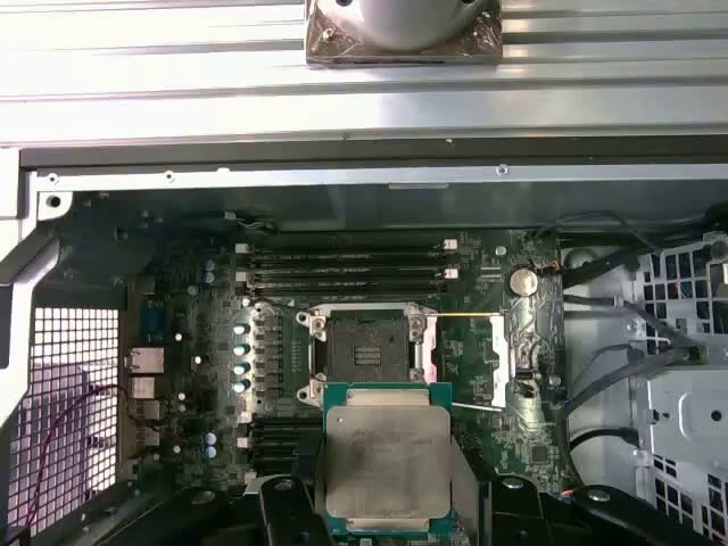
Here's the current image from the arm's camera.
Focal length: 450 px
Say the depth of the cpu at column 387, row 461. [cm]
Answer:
15.7
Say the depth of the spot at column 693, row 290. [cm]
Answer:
28.2
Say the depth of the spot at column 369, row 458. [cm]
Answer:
15.7
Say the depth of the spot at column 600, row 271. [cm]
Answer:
33.7
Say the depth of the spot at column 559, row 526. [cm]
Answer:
10.0
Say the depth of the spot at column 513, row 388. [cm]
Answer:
32.3
